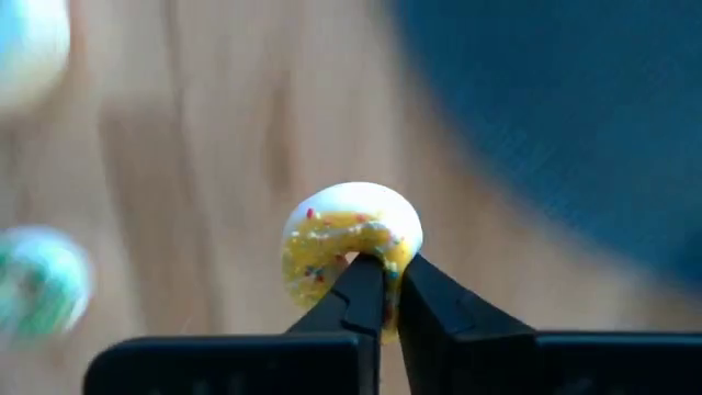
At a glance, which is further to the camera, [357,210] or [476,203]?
[476,203]

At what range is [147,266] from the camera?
175 mm

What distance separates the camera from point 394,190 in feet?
0.521

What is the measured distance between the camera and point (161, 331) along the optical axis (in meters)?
0.181

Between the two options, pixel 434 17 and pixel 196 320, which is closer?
pixel 434 17

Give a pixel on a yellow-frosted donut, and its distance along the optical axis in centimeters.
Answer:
[335, 241], 9.3 centimeters

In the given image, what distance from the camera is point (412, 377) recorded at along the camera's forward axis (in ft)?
0.266

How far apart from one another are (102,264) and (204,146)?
8.3 centimetres

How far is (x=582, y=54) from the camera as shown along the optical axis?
14.1cm

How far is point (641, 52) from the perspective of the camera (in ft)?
0.457

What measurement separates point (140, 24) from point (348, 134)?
103mm

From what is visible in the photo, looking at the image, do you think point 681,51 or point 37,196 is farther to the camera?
point 37,196

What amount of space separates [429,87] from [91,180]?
0.164 m

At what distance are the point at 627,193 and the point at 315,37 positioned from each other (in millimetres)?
147

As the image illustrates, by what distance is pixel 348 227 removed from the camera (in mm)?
91

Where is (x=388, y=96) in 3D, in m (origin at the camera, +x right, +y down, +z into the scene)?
(0.013, -0.044, 0.152)

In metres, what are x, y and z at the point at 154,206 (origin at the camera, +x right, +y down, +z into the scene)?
(-0.098, 0.004, 0.170)

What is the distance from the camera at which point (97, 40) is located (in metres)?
0.158
